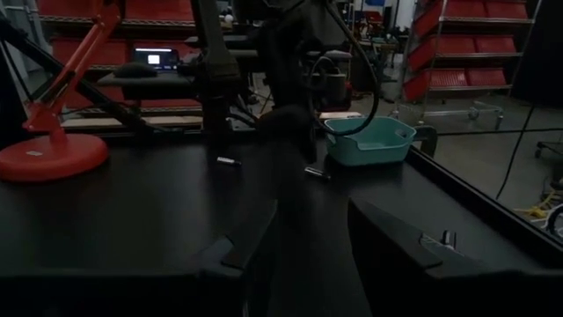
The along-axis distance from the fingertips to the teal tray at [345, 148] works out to 373 millimeters.
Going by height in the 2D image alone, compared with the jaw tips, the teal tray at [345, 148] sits higher.
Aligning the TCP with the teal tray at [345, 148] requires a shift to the right.
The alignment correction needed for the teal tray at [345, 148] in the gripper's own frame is 94 millimeters to the right and 98 millimeters down.
